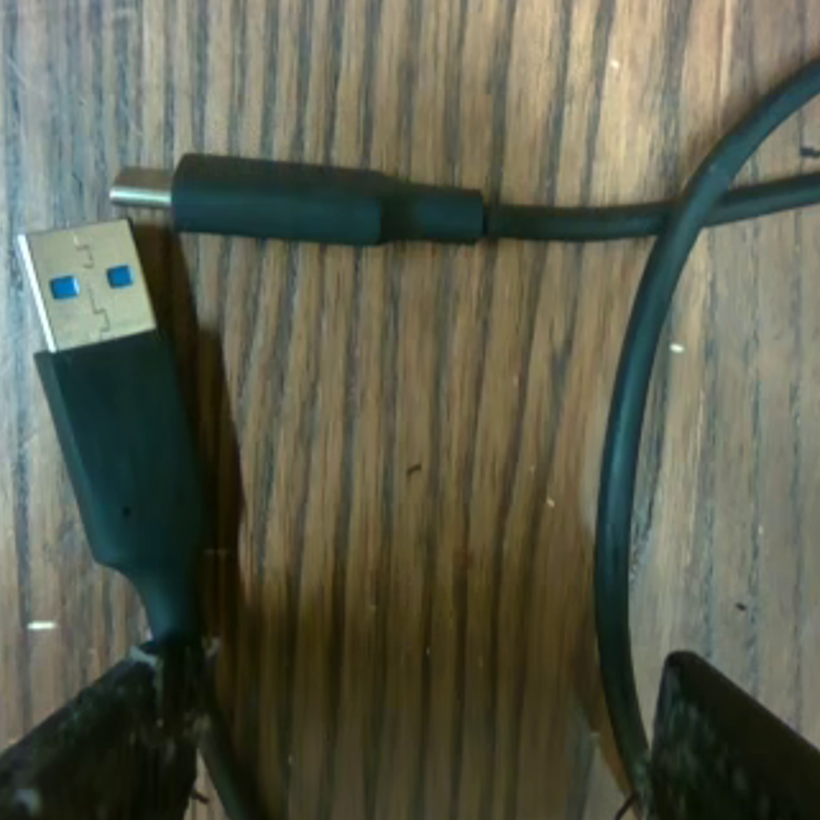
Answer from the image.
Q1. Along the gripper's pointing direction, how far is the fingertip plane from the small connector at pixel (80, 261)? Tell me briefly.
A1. Approximately 18 mm.

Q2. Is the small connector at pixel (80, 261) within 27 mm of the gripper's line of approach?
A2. No.

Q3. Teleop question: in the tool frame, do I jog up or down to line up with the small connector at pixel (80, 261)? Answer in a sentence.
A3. You'd move up.

